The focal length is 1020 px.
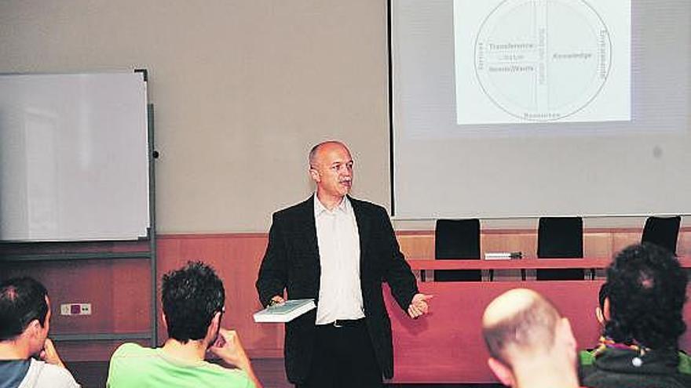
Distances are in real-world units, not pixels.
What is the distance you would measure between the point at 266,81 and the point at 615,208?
9.18ft

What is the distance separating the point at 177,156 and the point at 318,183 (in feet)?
11.1

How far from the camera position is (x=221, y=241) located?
788cm

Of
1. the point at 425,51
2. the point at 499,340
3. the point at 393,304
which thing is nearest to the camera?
the point at 499,340

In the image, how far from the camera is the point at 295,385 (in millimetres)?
4668

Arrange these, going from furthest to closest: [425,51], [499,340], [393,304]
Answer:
1. [425,51]
2. [393,304]
3. [499,340]

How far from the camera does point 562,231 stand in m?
6.88

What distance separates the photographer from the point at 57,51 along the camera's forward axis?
795cm

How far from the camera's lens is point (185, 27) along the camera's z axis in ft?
26.0

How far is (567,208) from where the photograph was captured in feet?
24.7

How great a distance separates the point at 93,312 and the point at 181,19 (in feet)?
7.80

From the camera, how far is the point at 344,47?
784 cm

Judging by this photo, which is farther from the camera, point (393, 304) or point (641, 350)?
point (393, 304)

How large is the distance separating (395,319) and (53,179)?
295cm

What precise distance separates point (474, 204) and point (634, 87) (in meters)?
1.42

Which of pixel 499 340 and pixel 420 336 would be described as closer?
pixel 499 340

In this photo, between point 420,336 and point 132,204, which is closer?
point 420,336

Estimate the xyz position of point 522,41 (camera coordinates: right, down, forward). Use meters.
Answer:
(1.28, -1.10, 7.39)

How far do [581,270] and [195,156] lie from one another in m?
3.06

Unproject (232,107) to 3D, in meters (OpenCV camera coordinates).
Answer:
(-0.88, -0.67, 7.92)

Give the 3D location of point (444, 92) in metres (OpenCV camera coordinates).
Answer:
(0.72, -0.74, 7.43)

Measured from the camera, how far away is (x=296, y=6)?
25.8 ft

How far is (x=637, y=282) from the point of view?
2.44 meters
